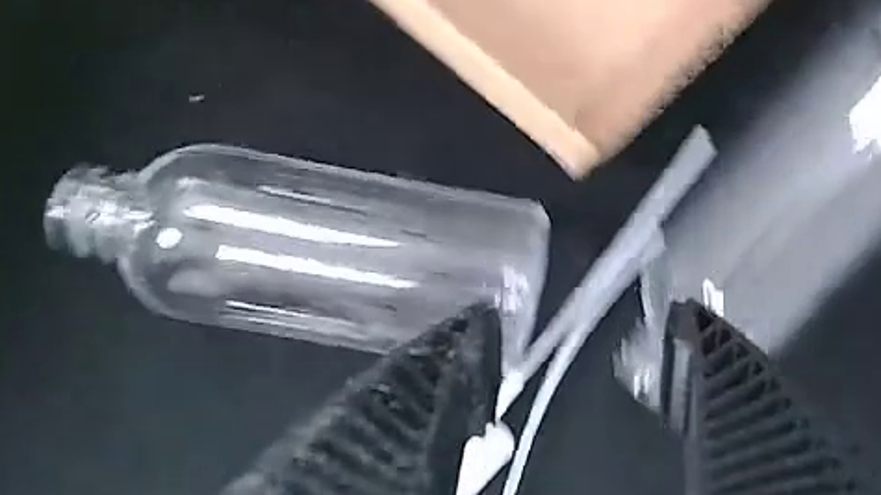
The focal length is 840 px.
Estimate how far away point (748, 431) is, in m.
0.10
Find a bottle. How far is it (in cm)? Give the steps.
Location: (223, 236)
Endpoints: (279, 334), (308, 162)
Size in pixels = sqrt((308 - 279)**2 + (334 - 162)**2) = 174 px
Real size ~ 4.0 cm
Depth = focal length * real size / size in pixels = 840 * 4.0 / 174 = 19.3 cm
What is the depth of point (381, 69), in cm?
21.6
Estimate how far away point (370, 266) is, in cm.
18.9
